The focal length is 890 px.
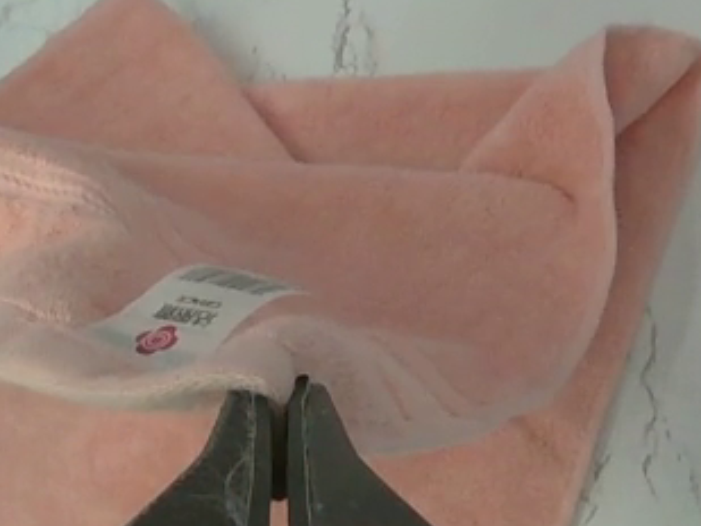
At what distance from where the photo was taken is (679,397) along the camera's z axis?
32.3 cm

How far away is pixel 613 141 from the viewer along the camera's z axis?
13.04 inches

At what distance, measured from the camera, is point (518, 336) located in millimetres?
298

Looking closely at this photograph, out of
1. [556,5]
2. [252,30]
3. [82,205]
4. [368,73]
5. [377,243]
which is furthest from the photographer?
[252,30]

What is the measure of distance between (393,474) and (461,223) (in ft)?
0.340

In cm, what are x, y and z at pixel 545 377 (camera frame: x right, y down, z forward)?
(6.5, 3.8, 29.9)

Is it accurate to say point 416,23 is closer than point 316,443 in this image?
No

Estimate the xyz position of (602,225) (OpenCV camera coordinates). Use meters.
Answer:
(0.088, -0.013, 0.318)

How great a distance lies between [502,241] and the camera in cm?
32.1

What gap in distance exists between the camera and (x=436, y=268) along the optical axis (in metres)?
0.320

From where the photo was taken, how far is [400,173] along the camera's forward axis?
347mm

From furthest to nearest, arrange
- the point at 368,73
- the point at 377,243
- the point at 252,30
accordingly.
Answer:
the point at 252,30
the point at 368,73
the point at 377,243

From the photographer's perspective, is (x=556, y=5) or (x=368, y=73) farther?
(x=368, y=73)

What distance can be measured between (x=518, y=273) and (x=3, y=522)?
0.277 meters

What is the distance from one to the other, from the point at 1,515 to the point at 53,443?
0.043 meters

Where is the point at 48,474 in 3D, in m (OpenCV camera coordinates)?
(-0.145, 0.102, 0.415)

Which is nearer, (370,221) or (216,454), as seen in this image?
(216,454)

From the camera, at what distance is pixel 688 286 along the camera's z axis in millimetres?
337

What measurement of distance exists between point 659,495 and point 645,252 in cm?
9.1

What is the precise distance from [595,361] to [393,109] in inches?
5.71

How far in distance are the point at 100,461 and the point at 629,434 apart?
235 mm

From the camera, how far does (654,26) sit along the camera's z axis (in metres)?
0.386

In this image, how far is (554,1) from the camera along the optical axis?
411 millimetres
